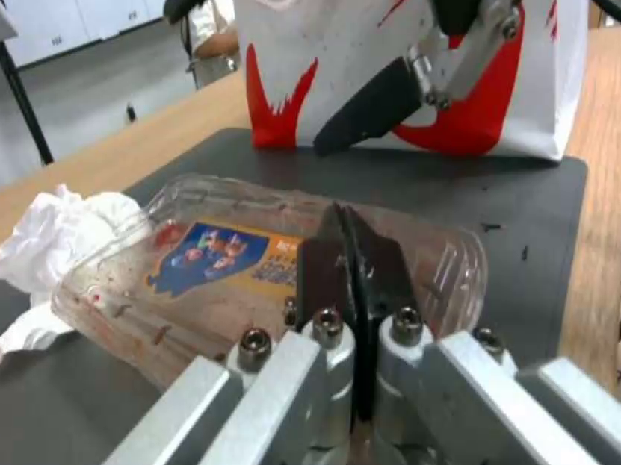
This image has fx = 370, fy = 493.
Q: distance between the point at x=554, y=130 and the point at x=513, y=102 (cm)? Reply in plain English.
~3.4 centimeters

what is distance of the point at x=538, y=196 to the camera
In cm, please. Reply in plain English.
Its depth is about 23.8 centimeters.

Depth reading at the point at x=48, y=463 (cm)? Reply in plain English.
16.0 centimeters, roughly.

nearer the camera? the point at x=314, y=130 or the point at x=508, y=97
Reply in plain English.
The point at x=508, y=97 is nearer the lens.

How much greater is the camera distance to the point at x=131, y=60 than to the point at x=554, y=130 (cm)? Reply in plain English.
238.5 centimeters, approximately.

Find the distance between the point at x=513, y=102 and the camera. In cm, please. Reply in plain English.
That's 24.7 centimeters.

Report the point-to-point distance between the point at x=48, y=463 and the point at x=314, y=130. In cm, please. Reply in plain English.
roughly 26.1 centimeters

